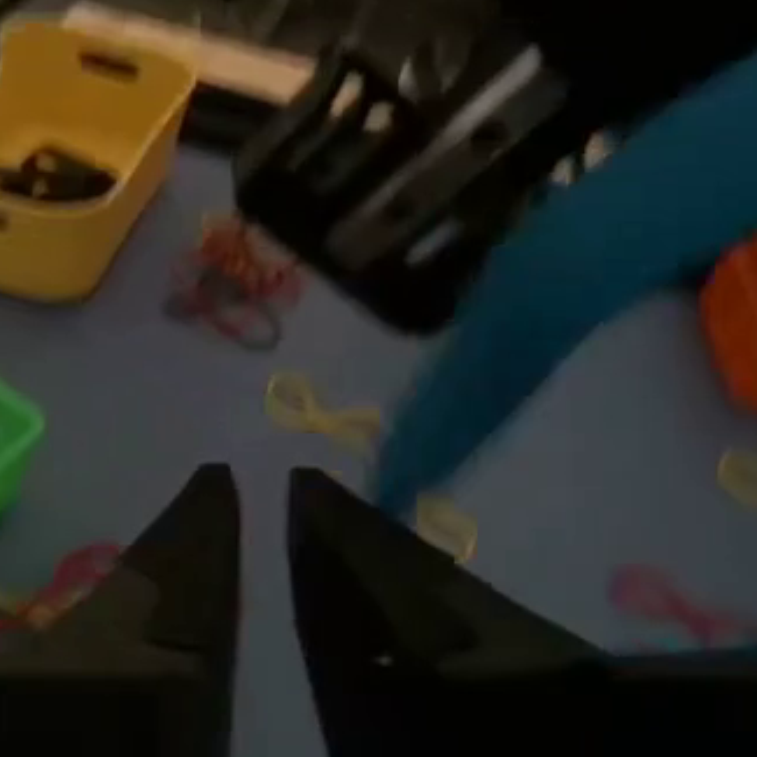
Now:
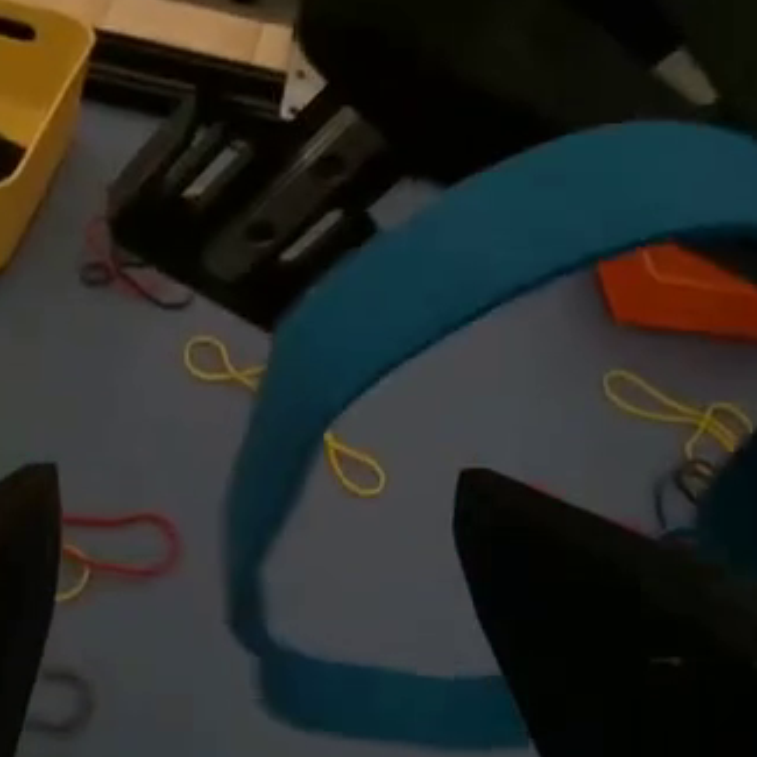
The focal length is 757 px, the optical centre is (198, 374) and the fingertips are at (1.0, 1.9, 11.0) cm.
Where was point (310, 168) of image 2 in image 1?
[469, 138]
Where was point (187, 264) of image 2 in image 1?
[309, 251]
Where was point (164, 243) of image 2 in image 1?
[286, 226]
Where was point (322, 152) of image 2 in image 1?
[485, 118]
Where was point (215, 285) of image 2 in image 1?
[341, 273]
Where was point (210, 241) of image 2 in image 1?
[335, 228]
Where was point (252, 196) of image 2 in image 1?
[386, 179]
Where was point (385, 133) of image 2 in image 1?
[569, 81]
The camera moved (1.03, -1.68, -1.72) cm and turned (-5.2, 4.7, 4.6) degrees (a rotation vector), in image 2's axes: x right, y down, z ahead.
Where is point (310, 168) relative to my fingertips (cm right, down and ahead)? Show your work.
In image 1: (469, 138)
Lens distortion: small
Corrected for the turn = (469, 138) rotated by (5.2, -4.7, -4.6) degrees = (386, 48)
Disparity in y = 48 − 168 = -120 px
Pixels from centre = 48 − 374 = -326 px
Depth = (focal length × move down − pixels from centre × move ahead) / disparity = (757 × (-1.68) − (-326) × (-1.72)) / (-120) = (-1271.76 − 560.72) / (-120) = -1832.48 / (-120) = 15.3 cm
Right of the camera = (x − centre x) × depth / focal length = (310 − 198) × 15.3 / 757 = 2.3 cm
Down from the camera = (y − centre y) × depth / focal length = (168 − 374) × 15.3 / 757 = -4.2 cm
From the fingertips = (right, down, depth) − fingertips = (2.3, -4.2, 15.3) − (1.0, 1.9, 11.0) = (1.3, -6.1, 4.3) cm
Between the fingers? no
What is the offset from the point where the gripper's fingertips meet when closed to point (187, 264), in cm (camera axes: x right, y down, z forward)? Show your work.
In image 1: (309, 251)
Lens distortion: small
Corrected for the turn = (309, 251) rotated by (5.2, -4.7, -4.6) degrees = (235, 174)
Disparity in y = 174 − 264 = -90 px
Pixels from centre = 174 − 374 = -200 px
Depth = (focal length × move down − pixels from centre × move ahead) / disparity = (757 × (-1.68) − (-200) × (-1.72)) / (-90) = (-1271.76 − 344) / (-90) = -1615.76 / (-90) = 18.0 cm
Right of the camera = (x − centre x) × depth / focal length = (187 − 198) × 18.0 / 757 = -0.3 cm
Down from the camera = (y − centre y) × depth / focal length = (264 − 374) × 18.0 / 757 = -2.6 cm
From the fingertips = (right, down, depth) − fingertips = (-0.3, -2.6, 18.0) − (1.0, 1.9, 11.0) = (-1.3, -4.5, 7.0) cm
Between the fingers? no
